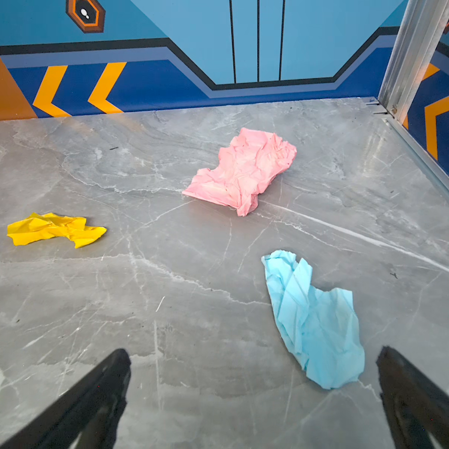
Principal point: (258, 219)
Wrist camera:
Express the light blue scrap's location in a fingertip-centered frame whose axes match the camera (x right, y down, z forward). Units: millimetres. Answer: (44, 14, 79)
